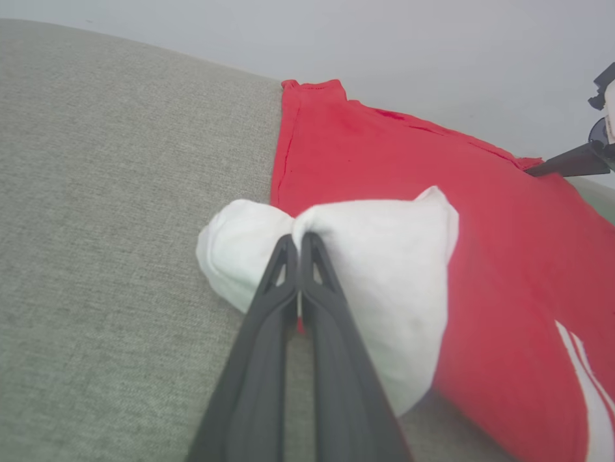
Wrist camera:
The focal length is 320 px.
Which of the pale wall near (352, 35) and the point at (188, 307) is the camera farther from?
the pale wall near (352, 35)
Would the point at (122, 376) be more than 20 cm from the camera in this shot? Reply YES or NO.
NO
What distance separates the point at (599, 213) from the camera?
32.5 cm
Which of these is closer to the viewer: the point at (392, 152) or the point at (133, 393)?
the point at (133, 393)
